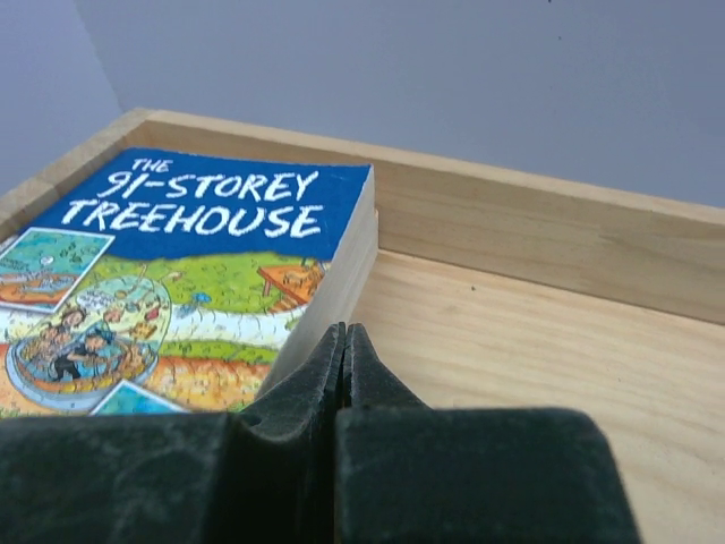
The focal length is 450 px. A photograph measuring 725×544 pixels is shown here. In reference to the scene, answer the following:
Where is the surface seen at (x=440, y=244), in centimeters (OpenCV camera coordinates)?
(3.7, -1.6, 22.5)

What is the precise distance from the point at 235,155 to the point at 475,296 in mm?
139

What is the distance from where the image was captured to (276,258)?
0.157 meters

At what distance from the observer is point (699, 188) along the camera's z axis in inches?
15.66

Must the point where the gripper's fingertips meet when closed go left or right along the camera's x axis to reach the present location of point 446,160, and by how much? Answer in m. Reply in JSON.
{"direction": "right", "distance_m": 0.043}

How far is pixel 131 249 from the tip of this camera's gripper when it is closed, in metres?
0.088

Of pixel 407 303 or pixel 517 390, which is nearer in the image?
pixel 517 390

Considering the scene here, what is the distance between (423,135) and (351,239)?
0.340m

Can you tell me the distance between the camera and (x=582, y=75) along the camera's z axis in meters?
0.384

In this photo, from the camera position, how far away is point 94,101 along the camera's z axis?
0.619m

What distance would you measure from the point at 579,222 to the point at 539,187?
0.079 feet

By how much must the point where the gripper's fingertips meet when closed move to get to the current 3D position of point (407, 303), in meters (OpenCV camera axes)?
(0.026, -0.006, 0.064)

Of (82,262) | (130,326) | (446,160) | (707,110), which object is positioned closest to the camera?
(130,326)

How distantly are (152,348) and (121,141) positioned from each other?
5.25 inches

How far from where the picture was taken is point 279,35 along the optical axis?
47.6 cm

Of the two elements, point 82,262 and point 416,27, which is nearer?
point 82,262

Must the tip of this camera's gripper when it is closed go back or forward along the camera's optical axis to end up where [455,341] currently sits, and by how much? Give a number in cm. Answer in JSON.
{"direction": "forward", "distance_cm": 5.0}

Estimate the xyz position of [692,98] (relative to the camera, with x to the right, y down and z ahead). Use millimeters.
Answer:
(270, -146, 362)

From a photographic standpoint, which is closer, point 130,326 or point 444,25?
point 130,326

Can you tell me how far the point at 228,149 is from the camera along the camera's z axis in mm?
222

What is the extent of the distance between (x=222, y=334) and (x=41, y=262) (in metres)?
0.083

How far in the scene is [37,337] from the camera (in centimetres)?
13.8

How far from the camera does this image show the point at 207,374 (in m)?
0.125

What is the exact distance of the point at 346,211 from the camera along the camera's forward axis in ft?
0.562

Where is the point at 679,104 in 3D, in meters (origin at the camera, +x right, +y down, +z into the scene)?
(0.264, -0.143, 0.369)

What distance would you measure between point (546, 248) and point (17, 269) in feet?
0.714

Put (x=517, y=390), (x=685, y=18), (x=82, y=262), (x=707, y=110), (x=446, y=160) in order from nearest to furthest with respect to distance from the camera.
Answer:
(x=82, y=262) < (x=517, y=390) < (x=446, y=160) < (x=685, y=18) < (x=707, y=110)
